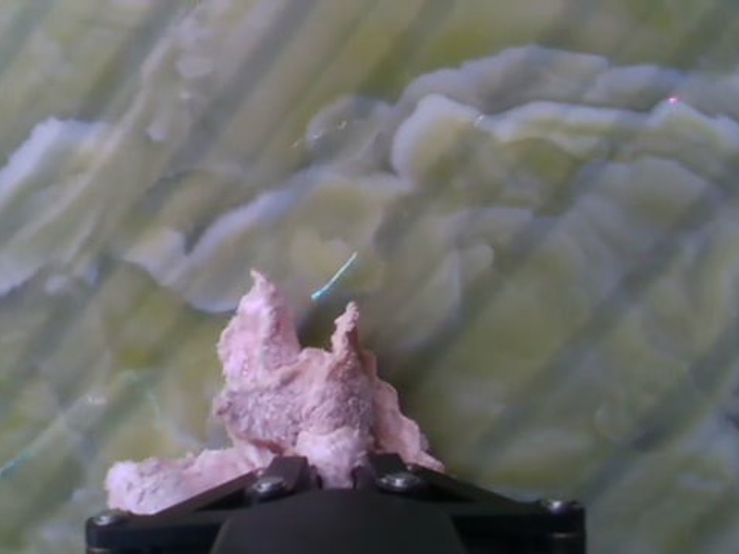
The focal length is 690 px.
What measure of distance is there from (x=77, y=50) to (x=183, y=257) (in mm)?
88

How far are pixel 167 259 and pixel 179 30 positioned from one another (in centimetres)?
8.7

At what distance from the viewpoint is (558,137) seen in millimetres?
254

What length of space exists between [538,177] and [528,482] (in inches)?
4.55

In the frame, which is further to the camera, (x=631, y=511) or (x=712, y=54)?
(x=631, y=511)

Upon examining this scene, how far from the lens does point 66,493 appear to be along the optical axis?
11.19 inches

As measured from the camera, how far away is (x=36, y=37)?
0.863 feet

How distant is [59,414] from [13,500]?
0.043 meters

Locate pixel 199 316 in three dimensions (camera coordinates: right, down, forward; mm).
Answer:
(-67, 15, 271)

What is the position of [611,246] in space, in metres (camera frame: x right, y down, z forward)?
(0.088, -0.011, 0.257)

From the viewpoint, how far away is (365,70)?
0.256m

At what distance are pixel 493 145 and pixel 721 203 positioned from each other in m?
0.083

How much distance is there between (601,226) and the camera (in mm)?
256

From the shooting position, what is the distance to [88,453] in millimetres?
281

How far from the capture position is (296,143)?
0.261 metres

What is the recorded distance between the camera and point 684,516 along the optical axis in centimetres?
26.6

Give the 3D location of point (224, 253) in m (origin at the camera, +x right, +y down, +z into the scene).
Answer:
(-0.056, -0.009, 0.267)

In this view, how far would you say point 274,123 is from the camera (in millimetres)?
260

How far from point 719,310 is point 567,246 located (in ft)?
0.193

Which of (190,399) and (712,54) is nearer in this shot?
(712,54)
